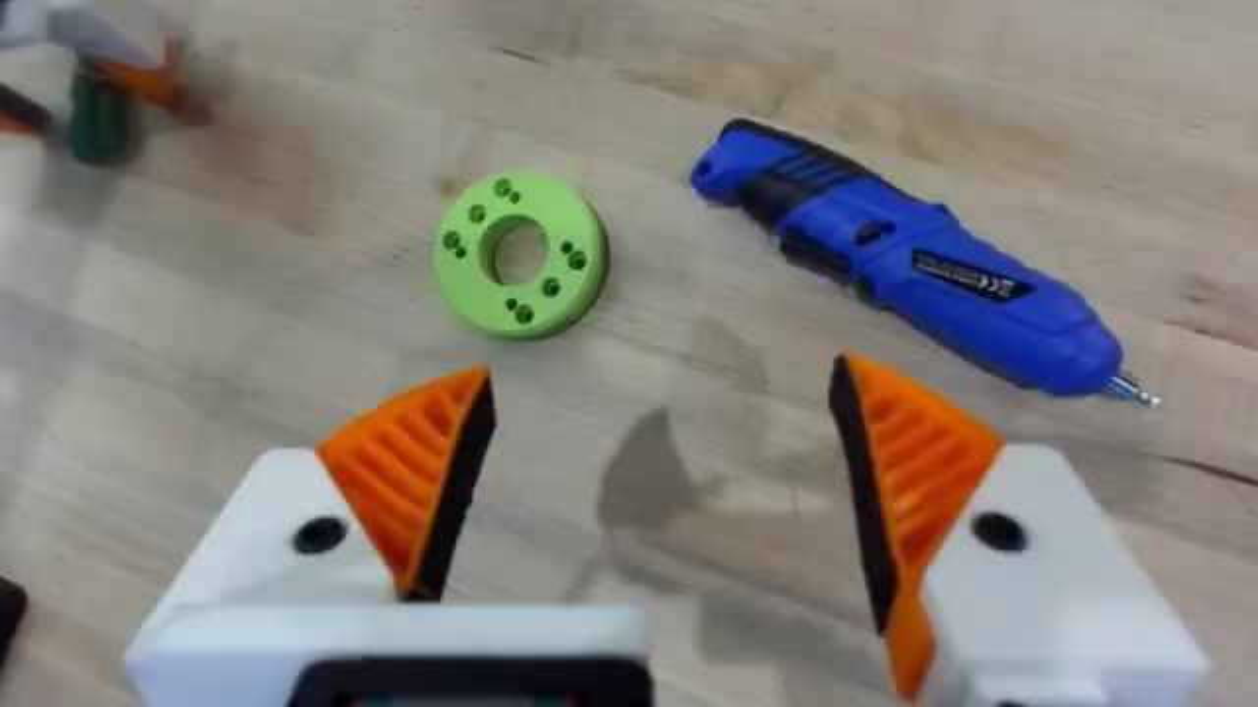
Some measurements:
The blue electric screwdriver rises 4.9 cm from the table.
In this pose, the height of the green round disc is 2.0 cm.
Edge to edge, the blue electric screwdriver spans 4.7 cm.
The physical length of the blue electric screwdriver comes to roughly 22.7 cm.
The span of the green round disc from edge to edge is 8.6 cm.
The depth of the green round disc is 36.3 cm.
